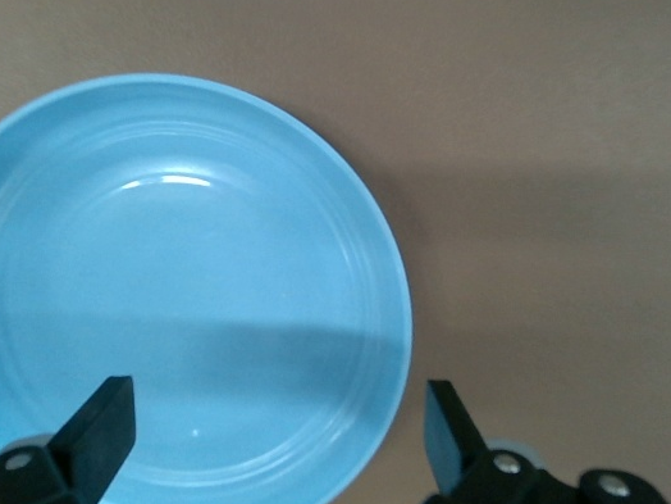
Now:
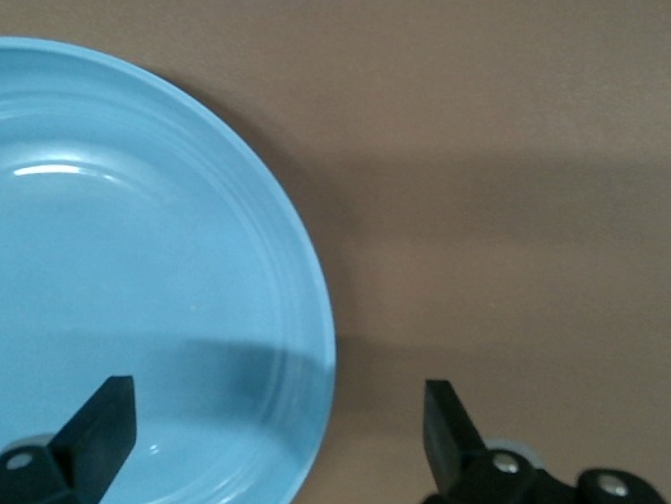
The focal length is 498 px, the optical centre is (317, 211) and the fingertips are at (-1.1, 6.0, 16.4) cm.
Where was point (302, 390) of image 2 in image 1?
[377, 366]
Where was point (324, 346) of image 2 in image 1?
[402, 328]
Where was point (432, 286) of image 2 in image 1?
[486, 277]
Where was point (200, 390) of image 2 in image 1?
[286, 367]
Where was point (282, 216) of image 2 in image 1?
[366, 217]
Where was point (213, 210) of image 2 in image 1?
[303, 213]
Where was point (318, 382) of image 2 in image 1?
[393, 359]
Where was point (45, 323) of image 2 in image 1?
[157, 310]
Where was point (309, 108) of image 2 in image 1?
[383, 127]
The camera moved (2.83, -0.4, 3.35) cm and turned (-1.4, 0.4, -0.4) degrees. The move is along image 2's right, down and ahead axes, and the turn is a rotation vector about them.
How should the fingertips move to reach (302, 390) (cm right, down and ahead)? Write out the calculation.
Match in image 1: (377, 366)
Lens distortion: small
Without the rotation = (377, 366) rotated by (1.4, -0.4, 0.4) degrees = (372, 353)
Disparity in x = 372 - 302 = 70 px
Pixels from centre = 372 - 317 = 55 px
Depth = (focal length * move right - pixels from centre * move ahead) / disparity = (498 * 2.83 - 55 * 3.35) / 70 = (1409.34 - 184.25) / 70 = 1225.09 / 70 = 17.5 cm
Right of the camera = (x - centre x) * depth / focal length = (302 - 317) * 17.5 / 498 = -0.5 cm
Down from the camera = (y - centre y) * depth / focal length = (390 - 211) * 17.5 / 498 = 6.3 cm
From the fingertips = (right, down, depth) - fingertips = (-0.5, 6.3, 17.5) - (-1.1, 6.0, 16.4) = (0.6, 0.3, 1.1) cm
Between the fingers? maybe
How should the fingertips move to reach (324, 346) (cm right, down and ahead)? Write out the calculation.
Match in image 1: (402, 328)
Lens distortion: small
Without the rotation = (402, 328) rotated by (1.4, -0.4, 0.4) degrees = (397, 316)
Disparity in x = 397 - 324 = 73 px
Pixels from centre = 397 - 317 = 80 px
Depth = (focal length * move right - pixels from centre * move ahead) / disparity = (498 * 2.83 - 80 * 3.35) / 73 = (1409.34 - 268) / 73 = 1141.34 / 73 = 15.6 cm
Right of the camera = (x - centre x) * depth / focal length = (324 - 317) * 15.6 / 498 = 0.2 cm
Down from the camera = (y - centre y) * depth / focal length = (346 - 211) * 15.6 / 498 = 4.2 cm
From the fingertips = (right, down, depth) - fingertips = (0.2, 4.2, 15.6) - (-1.1, 6.0, 16.4) = (1.3, -1.8, -0.8) cm
Between the fingers? maybe
